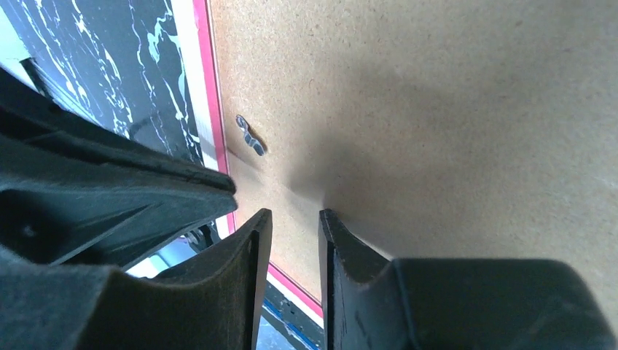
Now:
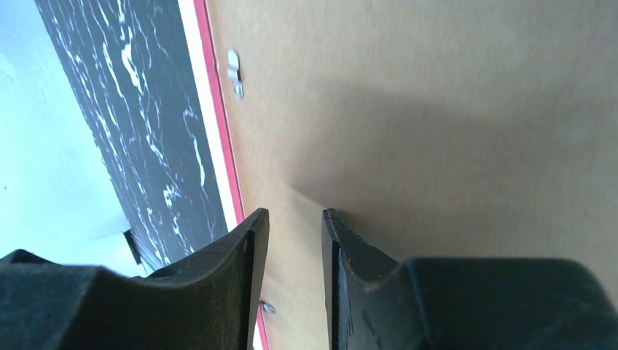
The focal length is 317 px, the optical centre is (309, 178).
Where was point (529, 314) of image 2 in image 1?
on the gripper
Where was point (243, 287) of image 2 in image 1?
on the gripper
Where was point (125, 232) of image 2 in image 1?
[23, 62]
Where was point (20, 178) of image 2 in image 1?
out of view
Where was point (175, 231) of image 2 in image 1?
[80, 27]
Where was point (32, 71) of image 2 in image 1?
out of view
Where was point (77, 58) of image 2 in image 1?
out of view
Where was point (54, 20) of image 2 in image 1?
out of view
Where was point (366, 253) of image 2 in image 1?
on the gripper
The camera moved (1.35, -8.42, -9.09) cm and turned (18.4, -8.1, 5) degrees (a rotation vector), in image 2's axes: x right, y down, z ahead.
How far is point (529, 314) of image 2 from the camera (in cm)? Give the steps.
Same point in image 1: it moves with the camera, so can't triangulate
Depth ≈ 3.0 cm
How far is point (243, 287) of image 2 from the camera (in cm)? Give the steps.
Same point in image 1: it moves with the camera, so can't triangulate
Depth ≈ 9.9 cm
